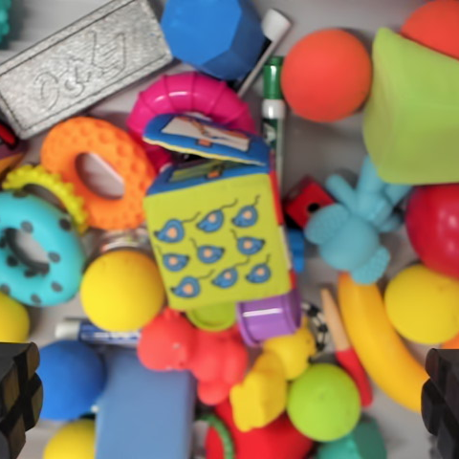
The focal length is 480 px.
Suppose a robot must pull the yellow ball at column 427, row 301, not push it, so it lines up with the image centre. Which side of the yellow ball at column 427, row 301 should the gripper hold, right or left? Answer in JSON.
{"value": "left"}
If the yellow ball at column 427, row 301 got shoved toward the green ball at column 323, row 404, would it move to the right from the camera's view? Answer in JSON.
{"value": "no"}
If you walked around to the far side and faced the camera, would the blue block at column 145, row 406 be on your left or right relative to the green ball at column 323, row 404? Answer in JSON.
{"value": "right"}
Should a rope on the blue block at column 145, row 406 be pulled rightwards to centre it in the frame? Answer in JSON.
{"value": "yes"}
